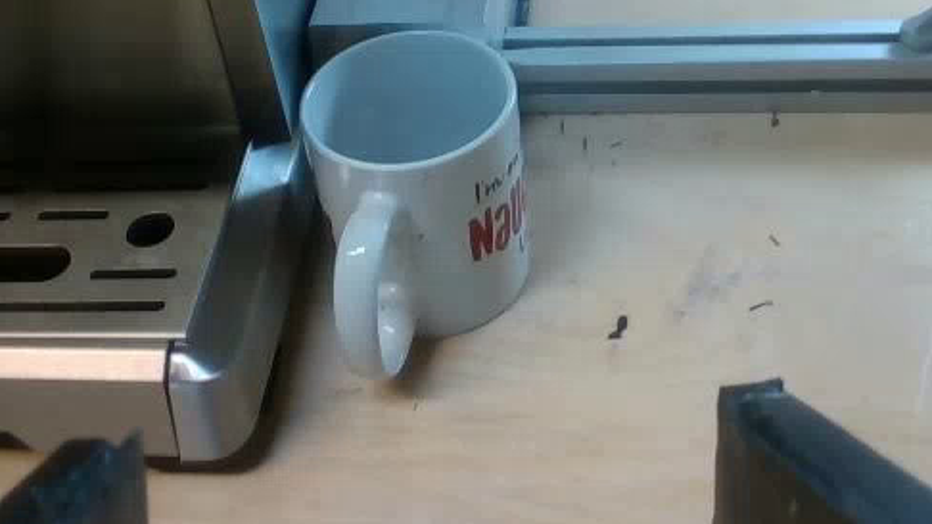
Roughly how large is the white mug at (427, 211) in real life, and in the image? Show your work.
Real size ≈ 12.1 cm
Opposite edges: (396, 33), (449, 334)
Size in pixels = √((449 − 396)² + (334 − 33)²) = 306 px
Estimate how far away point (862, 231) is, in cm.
48.3
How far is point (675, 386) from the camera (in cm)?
44.0
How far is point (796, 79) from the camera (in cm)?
52.9
